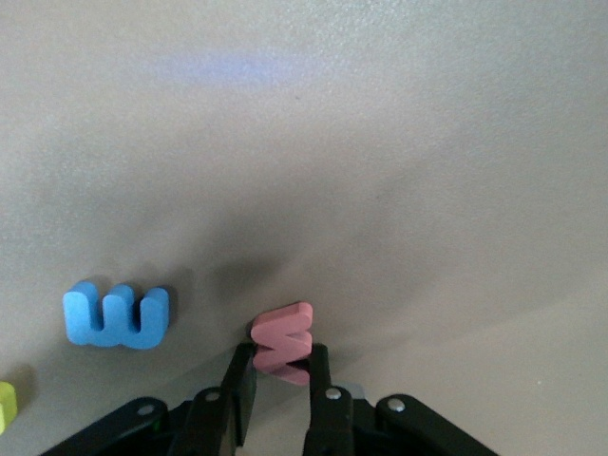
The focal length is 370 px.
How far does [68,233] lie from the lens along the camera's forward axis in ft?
0.44

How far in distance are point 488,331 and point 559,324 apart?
33 mm

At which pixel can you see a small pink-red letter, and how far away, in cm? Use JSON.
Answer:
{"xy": [282, 342], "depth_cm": 14.7}

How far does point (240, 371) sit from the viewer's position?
135 mm

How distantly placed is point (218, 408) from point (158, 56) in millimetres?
110

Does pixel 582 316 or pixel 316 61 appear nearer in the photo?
pixel 316 61

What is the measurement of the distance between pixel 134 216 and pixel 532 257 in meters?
0.16

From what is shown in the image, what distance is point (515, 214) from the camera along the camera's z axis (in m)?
0.14

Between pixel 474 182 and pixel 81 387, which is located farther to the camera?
pixel 81 387

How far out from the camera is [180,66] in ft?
0.38

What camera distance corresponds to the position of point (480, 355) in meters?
0.17

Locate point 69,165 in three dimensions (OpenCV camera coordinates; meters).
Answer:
(-0.081, -0.022, 0.125)

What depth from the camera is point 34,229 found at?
0.434ft

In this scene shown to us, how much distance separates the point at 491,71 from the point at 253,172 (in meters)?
0.09

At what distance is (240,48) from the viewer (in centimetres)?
11.6

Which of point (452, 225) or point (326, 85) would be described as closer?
point (326, 85)

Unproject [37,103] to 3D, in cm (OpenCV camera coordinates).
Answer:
(-8.7, -4.1, 11.8)

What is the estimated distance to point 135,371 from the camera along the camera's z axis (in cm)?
15.7
